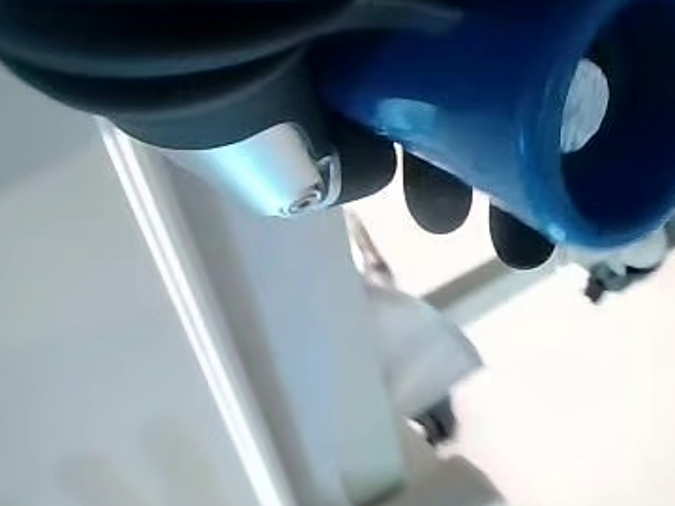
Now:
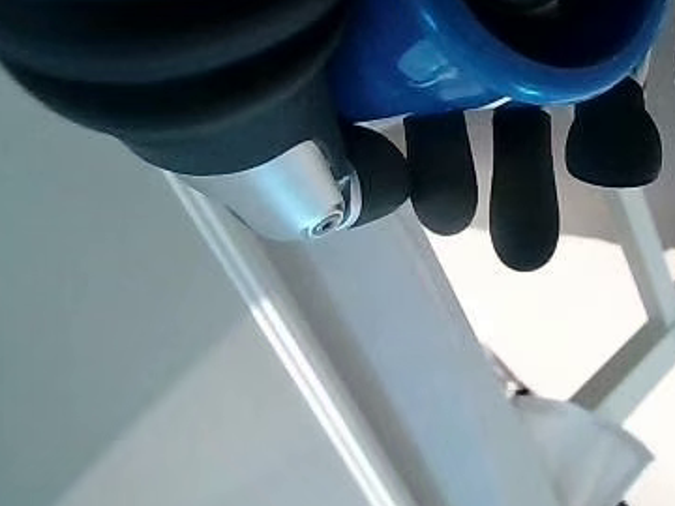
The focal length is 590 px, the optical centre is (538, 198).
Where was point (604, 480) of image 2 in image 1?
[434, 374]
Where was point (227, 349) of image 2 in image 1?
[83, 189]
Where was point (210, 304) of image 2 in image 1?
[73, 141]
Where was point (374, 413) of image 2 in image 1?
[225, 282]
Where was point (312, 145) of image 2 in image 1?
on the gripper
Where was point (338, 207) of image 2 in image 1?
on the gripper
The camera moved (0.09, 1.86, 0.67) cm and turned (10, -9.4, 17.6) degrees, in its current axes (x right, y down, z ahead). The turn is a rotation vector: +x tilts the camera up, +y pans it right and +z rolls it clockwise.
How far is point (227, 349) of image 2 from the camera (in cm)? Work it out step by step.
Match in image 1: (83, 189)
Lens distortion: small
With the camera's turn undone = (83, 189) rotated by (-10, 9.4, -17.6) degrees = (241, 402)
Parallax in y = 402 − 349 = 53 px
Pixels from centre = 402 − 198 = 204 px
Depth = (focal length × move down − pixels from centre × move ahead) / parallax = (590 × 1.86 − 204 × 0.67) / 53 = (1097.4 − 136.68) / 53 = 960.72 / 53 = 18.1 cm
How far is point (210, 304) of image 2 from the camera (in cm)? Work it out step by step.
Match in image 1: (73, 141)
Lens distortion: small
With the camera's turn undone = (73, 141) rotated by (-10, 9.4, -17.6) degrees = (225, 360)
Parallax in y = 360 − 304 = 56 px
Pixels from centre = 360 − 198 = 162 px
Depth = (focal length × move down − pixels from centre × move ahead) / parallax = (590 × 1.86 − 162 × 0.67) / 56 = (1097.4 − 108.54) / 56 = 988.86 / 56 = 17.7 cm
